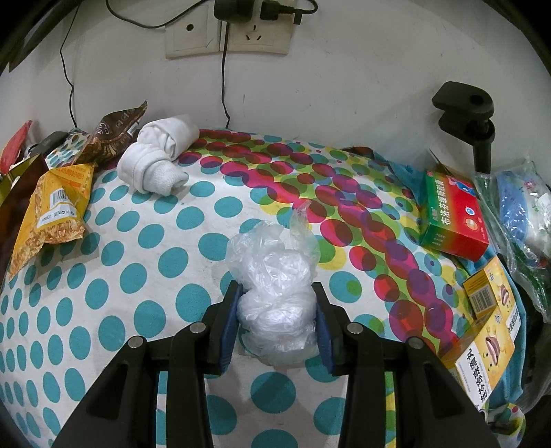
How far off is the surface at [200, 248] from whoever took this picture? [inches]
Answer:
5.8 inches
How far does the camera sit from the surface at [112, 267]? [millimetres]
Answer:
126 millimetres
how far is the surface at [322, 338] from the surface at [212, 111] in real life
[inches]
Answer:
11.9 inches
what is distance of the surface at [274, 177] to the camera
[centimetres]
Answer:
20.8 centimetres
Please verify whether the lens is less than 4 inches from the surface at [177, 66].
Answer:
No
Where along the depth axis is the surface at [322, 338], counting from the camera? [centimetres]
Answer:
8.1 centimetres
